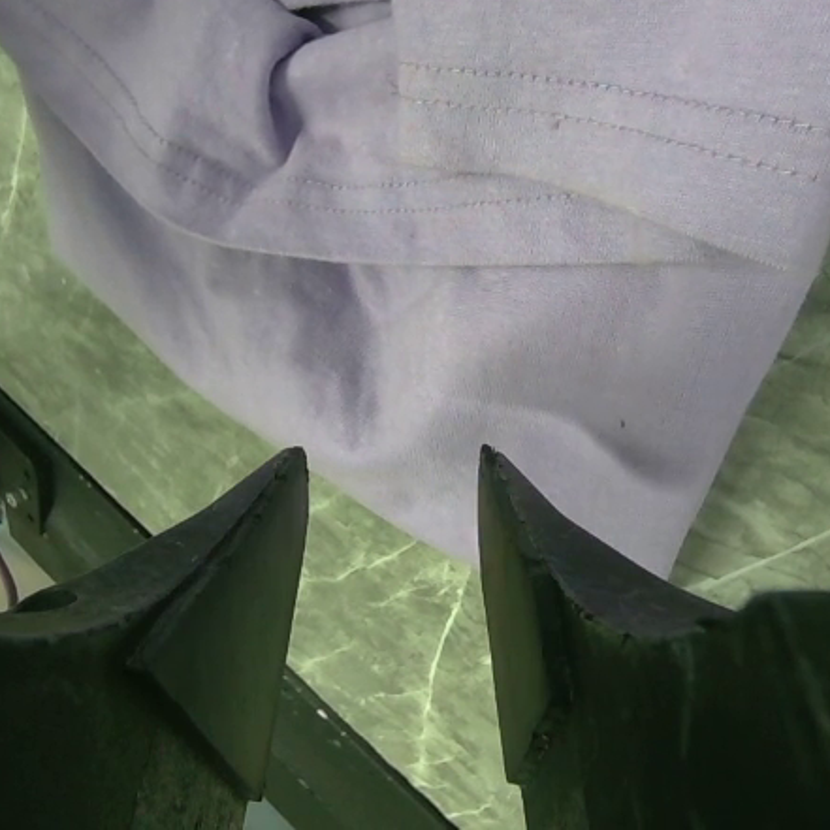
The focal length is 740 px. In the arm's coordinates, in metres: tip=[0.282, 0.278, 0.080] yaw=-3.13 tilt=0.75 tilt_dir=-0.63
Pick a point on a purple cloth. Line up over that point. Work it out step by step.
Purple cloth: pixel (431, 194)
Where the gripper would land: (488, 397)
Gap right in the picture ≈ -0.017 m
Gap up in the picture ≈ 0.045 m
Picture right, in the arm's axes = (cos(yaw), sin(yaw)) = (cos(-3.13), sin(-3.13)) = (-1.000, -0.012)
Picture up, in the arm's axes = (-sin(yaw), cos(yaw)) = (0.012, -1.000)
Move = gap right × picture right + gap up × picture up = -0.017 × (-1.000, -0.012) + 0.045 × (0.012, -1.000) = (0.018, -0.045) m
Goal = tip + move = (0.282, 0.278) + (0.018, -0.045) = (0.300, 0.233) m
Distance to move = √(0.018² + (-0.045)²) = 0.048 m
Already lined up (within 0.02 m)? 0.048 ≥ 0.02, so no
